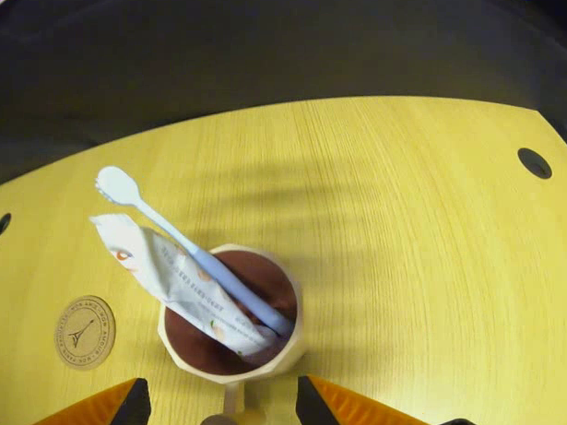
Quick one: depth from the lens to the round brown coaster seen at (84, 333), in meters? 0.228 meters.
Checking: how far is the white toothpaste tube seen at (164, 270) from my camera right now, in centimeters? 12.4 centimeters.
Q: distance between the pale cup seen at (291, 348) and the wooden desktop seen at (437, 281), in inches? 6.4 inches.
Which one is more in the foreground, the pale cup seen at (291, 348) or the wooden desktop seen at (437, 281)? The pale cup.
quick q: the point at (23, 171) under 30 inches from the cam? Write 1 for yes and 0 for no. 1
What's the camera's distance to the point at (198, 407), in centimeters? 18.2 centimeters.
